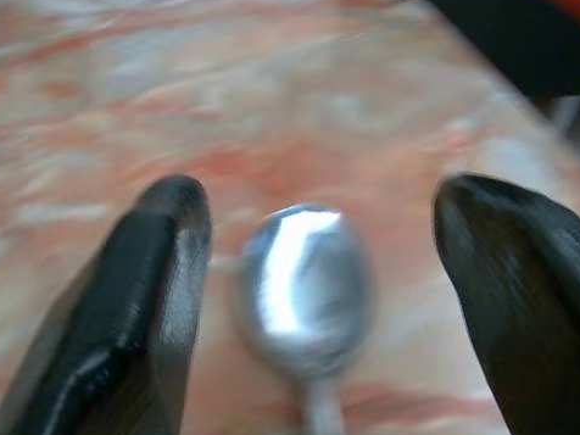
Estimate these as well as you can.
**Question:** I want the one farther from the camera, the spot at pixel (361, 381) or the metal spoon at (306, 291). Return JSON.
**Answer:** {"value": "metal spoon at (306, 291)"}

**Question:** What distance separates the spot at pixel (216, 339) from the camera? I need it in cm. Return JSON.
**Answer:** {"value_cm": 14.1}

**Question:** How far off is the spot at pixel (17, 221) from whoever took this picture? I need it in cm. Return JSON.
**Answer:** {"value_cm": 18.7}

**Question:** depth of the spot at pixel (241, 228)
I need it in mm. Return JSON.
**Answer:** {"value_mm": 180}

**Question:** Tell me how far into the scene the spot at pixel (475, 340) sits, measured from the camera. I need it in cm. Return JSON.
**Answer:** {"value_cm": 9.7}

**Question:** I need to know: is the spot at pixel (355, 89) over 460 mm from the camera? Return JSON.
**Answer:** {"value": false}

